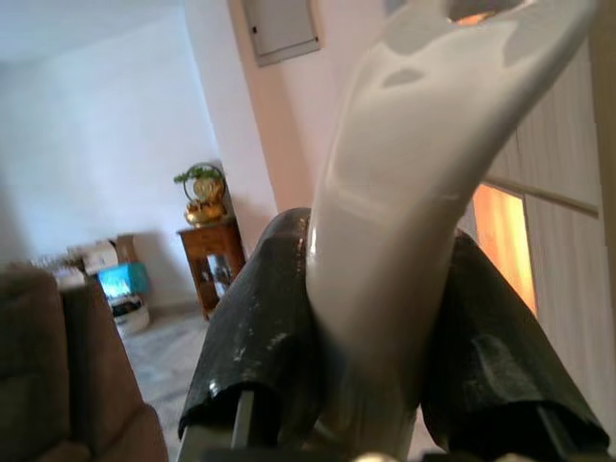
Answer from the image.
Q: please estimate depth for the point at (565, 262)
A: 0.964 metres
Q: Answer this for the image: the point at (484, 259) closer to the camera than the point at (99, 413)? (Y/N)
A: Y
Q: The point at (403, 421) or the point at (551, 237): which one is nearer the camera?
A: the point at (403, 421)
Q: Looking at this photo, what's the depth of the point at (38, 415)?
A: 0.846 metres
Q: Let me know the depth of the point at (347, 413).
A: 0.065 metres
